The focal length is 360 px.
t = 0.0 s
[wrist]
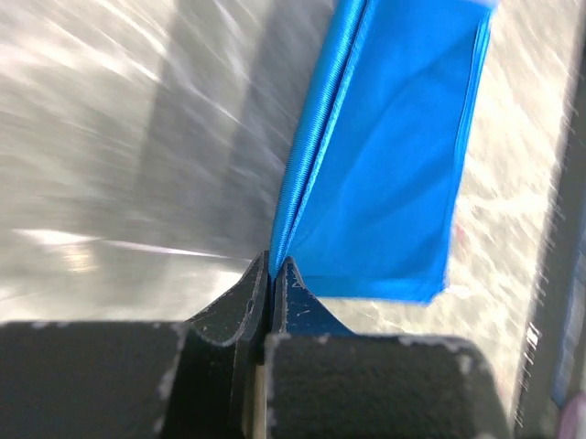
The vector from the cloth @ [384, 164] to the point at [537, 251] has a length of 0.221 m.
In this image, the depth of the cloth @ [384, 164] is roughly 0.263 m.
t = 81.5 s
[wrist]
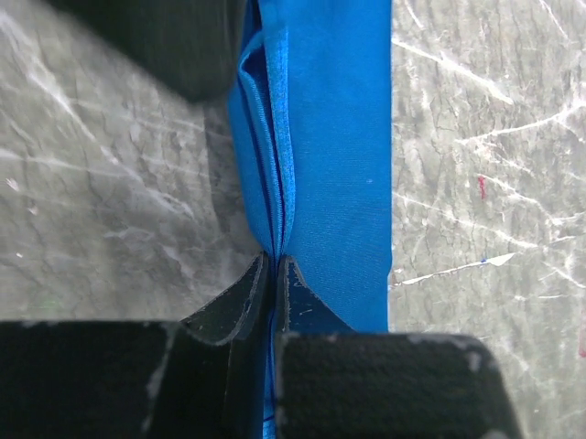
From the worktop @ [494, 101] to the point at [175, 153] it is 0.186 m.
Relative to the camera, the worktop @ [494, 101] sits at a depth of 0.213 m.
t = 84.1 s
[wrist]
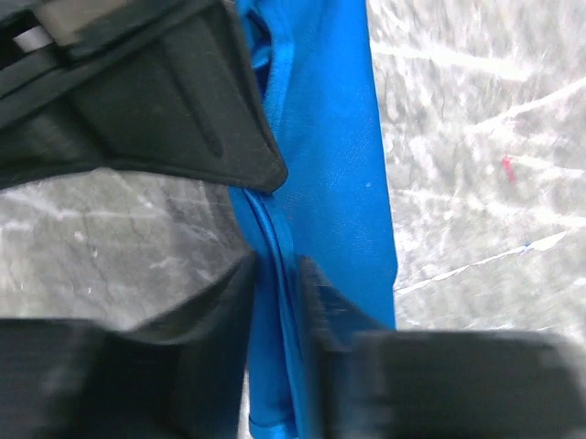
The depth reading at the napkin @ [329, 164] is 0.179 m.
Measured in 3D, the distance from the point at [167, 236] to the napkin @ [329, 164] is 0.090 m.
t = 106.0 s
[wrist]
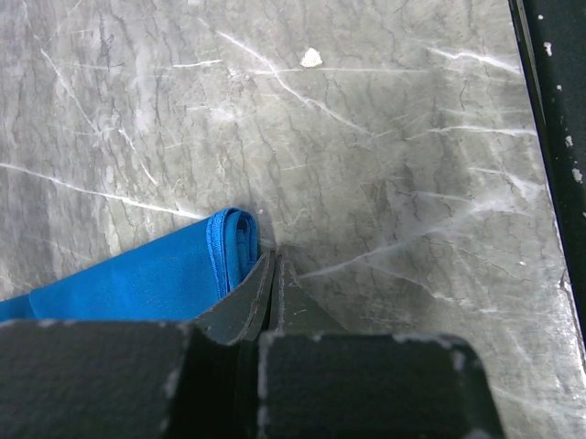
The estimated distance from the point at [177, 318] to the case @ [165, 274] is 0.023 m.
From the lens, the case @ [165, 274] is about 0.180 m away.
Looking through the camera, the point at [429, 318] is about 0.128 m away.
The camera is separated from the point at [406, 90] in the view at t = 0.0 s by 0.266 m.
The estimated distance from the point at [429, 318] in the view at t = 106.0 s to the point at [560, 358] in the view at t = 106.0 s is 0.040 m.
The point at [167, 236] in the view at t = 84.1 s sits 0.183 m from the camera.
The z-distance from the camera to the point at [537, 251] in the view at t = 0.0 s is 0.363 m.
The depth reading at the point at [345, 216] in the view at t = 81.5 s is 0.180 m.
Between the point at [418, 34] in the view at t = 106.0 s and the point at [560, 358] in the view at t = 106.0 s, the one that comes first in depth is the point at [560, 358] in the view at t = 106.0 s.
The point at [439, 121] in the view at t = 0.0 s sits 0.283 m from the camera.
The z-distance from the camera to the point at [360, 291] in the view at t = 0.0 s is 0.262 m.
